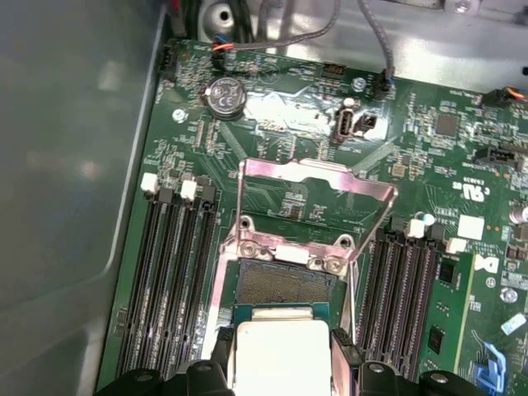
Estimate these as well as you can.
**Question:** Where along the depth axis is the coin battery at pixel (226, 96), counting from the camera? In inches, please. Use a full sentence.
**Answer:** The camera sees the coin battery at pixel (226, 96) at a depth of 6.9 in.

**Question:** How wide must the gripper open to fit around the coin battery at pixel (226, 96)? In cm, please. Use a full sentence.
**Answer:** A grasp on the coin battery at pixel (226, 96) requires a jaw opening of about 2.2 cm.

